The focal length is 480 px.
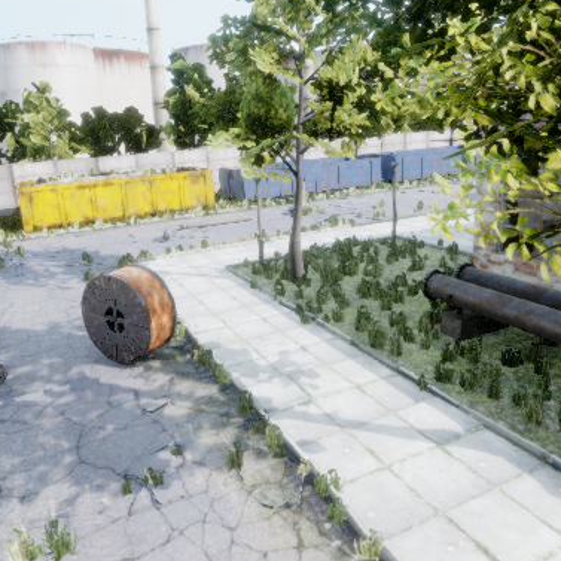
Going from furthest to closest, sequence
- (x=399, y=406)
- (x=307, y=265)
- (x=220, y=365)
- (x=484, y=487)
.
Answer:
(x=307, y=265)
(x=220, y=365)
(x=399, y=406)
(x=484, y=487)

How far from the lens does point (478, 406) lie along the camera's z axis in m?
8.87

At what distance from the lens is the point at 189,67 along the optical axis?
122ft

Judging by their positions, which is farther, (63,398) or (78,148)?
(78,148)

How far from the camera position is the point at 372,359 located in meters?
10.6

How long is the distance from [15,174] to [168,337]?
2702cm

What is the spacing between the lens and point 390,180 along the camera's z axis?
3836 cm

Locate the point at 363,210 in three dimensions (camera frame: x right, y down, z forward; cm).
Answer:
(467, -415, 2774)

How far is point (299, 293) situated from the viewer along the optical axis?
14.1 meters

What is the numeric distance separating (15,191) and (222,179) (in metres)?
14.6

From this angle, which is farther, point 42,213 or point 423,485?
point 42,213

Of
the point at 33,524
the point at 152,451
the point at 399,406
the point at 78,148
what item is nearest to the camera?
the point at 33,524

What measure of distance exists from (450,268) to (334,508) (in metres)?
10.2

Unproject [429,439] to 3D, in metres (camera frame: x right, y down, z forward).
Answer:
(2.29, 2.46, 8.03)

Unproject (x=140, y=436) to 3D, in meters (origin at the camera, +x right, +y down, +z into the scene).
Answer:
(-2.40, 2.61, 8.12)

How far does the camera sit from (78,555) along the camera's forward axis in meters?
5.86

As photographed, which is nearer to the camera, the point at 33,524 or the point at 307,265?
the point at 33,524

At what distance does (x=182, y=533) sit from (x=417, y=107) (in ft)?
19.4

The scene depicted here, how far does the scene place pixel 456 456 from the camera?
25.1 feet

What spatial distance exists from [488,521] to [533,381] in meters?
3.99

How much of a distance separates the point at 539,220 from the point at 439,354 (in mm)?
7259

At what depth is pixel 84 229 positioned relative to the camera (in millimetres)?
25781

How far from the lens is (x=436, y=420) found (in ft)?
27.7
